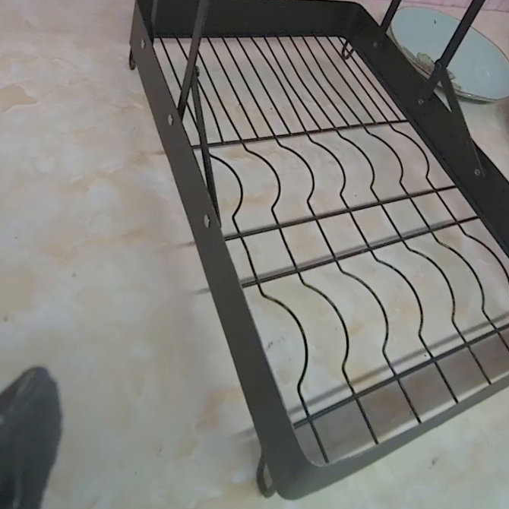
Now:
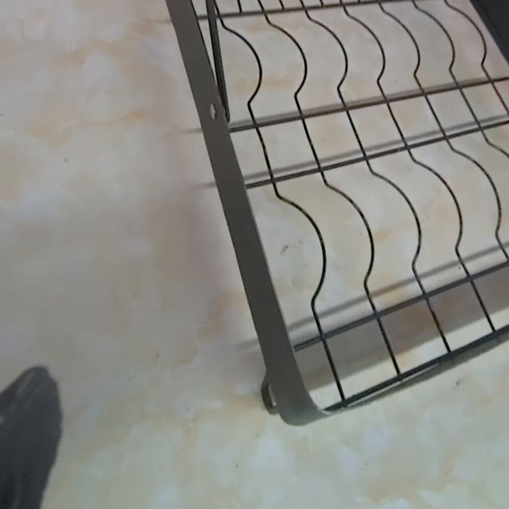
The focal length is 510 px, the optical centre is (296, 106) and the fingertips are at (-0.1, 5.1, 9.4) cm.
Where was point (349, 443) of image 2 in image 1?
out of view
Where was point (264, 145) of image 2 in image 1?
[248, 252]
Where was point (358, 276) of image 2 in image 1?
[337, 365]
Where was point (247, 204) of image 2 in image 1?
[243, 299]
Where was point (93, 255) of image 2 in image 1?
[100, 359]
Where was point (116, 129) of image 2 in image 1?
[117, 246]
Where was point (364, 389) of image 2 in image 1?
[349, 456]
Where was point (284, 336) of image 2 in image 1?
[283, 413]
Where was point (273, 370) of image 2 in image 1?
[269, 450]
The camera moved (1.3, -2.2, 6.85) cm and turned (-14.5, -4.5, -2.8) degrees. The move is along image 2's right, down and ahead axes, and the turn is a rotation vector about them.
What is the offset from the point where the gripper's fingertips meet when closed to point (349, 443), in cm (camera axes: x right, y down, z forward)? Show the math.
Same point in image 1: out of view, so can't triangulate
Depth: about 27.7 cm
Right of the camera: about 2.9 cm
Down from the camera: about 17.1 cm
Offset = (right, down, depth) - fingertips = (2.9, 17.1, 27.7) - (-0.1, 5.1, 9.4) = (3.0, 12.0, 18.3) cm
Between the fingers? no
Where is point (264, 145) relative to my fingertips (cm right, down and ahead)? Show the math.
Same point in image 1: (248, 252)
Lens distortion: small, but non-square pixels can throw off triangulation
Depth: about 34.8 cm
Right of the camera: about -2.2 cm
Down from the camera: about 2.5 cm
Offset = (right, down, depth) - fingertips = (-2.2, 2.5, 34.8) - (-0.1, 5.1, 9.4) = (-2.1, -2.6, 25.4) cm
Between the fingers? no
